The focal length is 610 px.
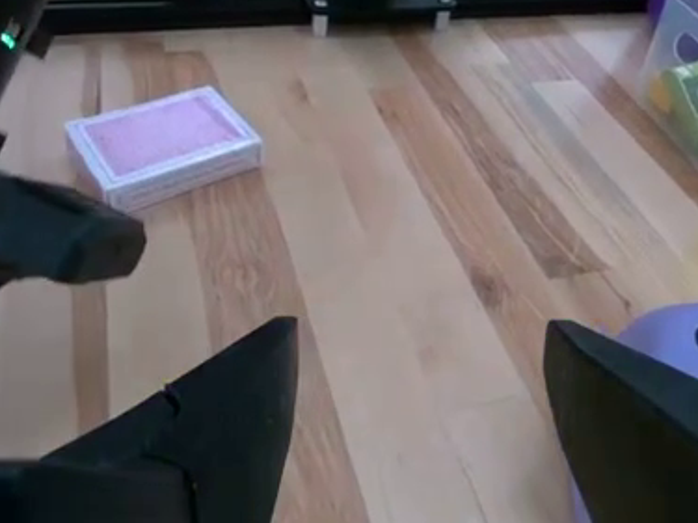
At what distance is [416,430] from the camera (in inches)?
10.12

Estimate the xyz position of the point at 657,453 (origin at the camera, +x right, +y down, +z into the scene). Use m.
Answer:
(0.037, 0.023, 0.072)

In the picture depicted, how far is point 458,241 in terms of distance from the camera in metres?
0.336

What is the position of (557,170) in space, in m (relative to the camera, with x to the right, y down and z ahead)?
(0.136, -0.060, 0.389)

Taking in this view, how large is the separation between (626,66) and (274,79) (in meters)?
0.295

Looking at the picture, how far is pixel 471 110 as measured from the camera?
425 mm

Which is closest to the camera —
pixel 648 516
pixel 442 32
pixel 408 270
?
pixel 648 516

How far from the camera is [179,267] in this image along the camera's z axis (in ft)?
0.999

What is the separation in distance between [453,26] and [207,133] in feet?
0.874

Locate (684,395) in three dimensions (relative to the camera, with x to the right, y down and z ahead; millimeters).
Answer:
(42, 17, 74)

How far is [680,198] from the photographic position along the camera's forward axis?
15.02 inches

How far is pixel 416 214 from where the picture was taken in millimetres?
347

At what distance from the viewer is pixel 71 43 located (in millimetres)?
432

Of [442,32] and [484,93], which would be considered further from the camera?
[442,32]

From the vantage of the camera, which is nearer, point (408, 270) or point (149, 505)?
point (149, 505)

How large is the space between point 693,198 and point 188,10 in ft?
1.246

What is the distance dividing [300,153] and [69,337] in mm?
170

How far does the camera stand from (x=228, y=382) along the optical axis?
3.10 inches

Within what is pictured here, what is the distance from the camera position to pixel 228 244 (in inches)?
12.48

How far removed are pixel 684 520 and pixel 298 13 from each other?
1.550ft

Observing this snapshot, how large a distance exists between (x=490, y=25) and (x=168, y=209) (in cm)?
34.1

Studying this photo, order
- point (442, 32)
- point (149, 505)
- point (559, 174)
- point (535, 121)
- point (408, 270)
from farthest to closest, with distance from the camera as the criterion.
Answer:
point (442, 32)
point (535, 121)
point (559, 174)
point (408, 270)
point (149, 505)

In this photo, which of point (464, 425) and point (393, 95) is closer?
point (464, 425)
